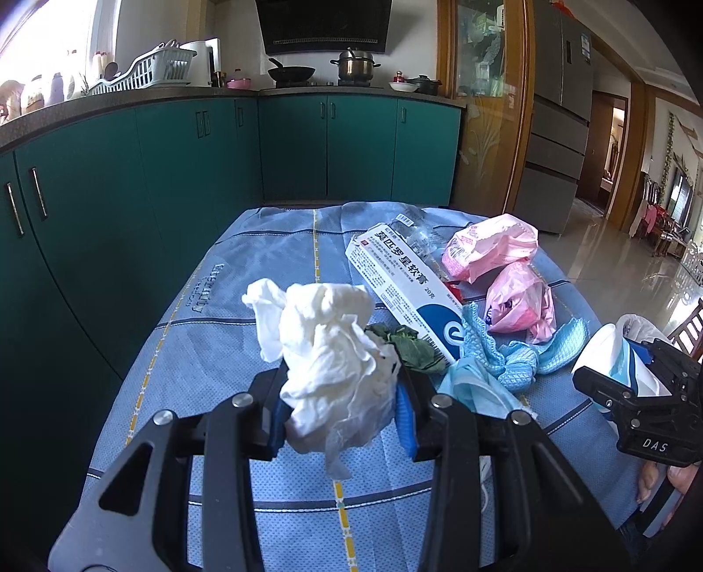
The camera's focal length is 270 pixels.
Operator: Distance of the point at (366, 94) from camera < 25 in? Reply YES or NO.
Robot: NO
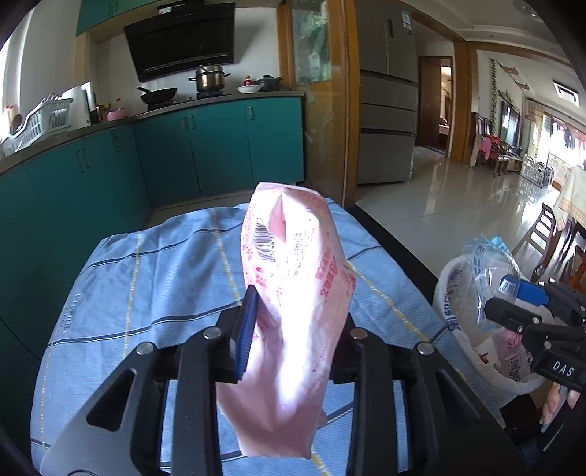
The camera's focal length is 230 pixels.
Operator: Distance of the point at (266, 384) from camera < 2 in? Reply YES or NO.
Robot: NO
